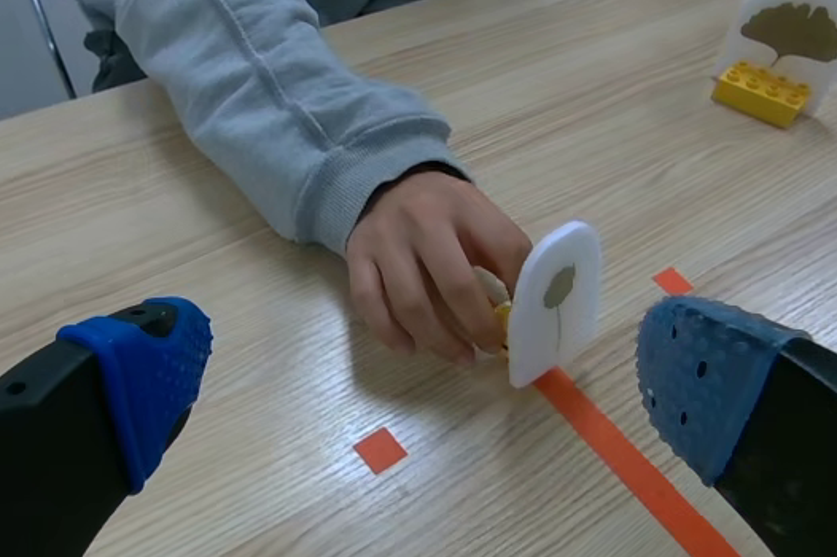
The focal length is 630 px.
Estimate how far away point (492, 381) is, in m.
0.340
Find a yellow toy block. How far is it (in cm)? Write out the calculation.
Pixel: (748, 88)
Edges: (721, 77), (801, 109)
Apparent span = sqrt((801 - 721)**2 + (109 - 77)**2) = 86 px
Actual span ~ 6.4 cm
Distance = focal length * actual span / apparent span = 630 * 6.4 / 86 = 46.9 cm
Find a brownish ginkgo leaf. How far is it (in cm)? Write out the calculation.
Pixel: (794, 31)
Edges: (790, 55), (792, 4)
Apparent span = sqrt((792 - 790)**2 + (55 - 4)**2) = 51 px
Actual span ~ 3.7 cm
Distance = focal length * actual span / apparent span = 630 * 3.7 / 51 = 45.7 cm
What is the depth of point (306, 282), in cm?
38.3
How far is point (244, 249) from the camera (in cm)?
40.1
